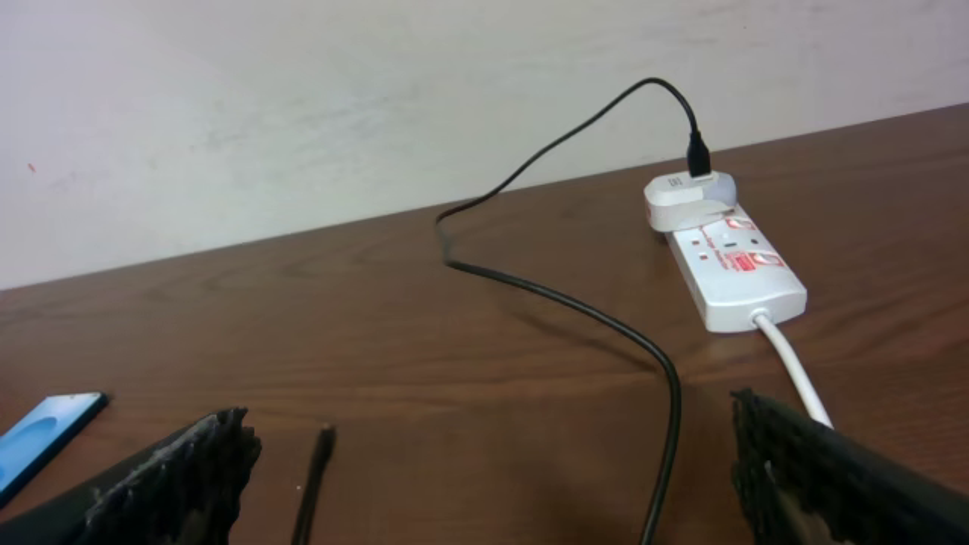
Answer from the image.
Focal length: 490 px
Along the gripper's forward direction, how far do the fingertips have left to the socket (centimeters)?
~22.4 cm

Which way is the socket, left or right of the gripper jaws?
right

